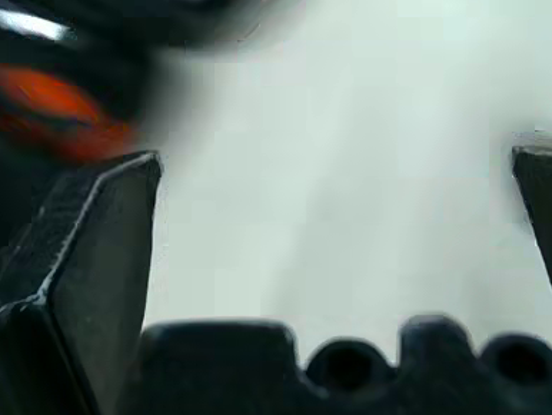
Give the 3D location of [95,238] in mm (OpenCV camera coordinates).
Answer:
(-21, 4, 68)

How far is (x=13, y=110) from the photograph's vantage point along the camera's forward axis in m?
0.212

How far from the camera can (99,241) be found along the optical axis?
6.9 centimetres

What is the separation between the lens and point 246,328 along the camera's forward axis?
0.183 feet

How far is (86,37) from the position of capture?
0.230m

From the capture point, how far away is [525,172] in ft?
0.318

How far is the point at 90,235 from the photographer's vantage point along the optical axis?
0.068 metres

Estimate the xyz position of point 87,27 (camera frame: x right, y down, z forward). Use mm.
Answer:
(-79, -75, 232)

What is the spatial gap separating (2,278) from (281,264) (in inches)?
6.84

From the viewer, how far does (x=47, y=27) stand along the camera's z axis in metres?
0.227

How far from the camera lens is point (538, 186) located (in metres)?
0.093

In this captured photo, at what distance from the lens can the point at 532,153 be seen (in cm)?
9.3

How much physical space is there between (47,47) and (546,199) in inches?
7.93

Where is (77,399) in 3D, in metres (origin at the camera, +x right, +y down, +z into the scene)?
(-0.022, 0.021, 0.065)
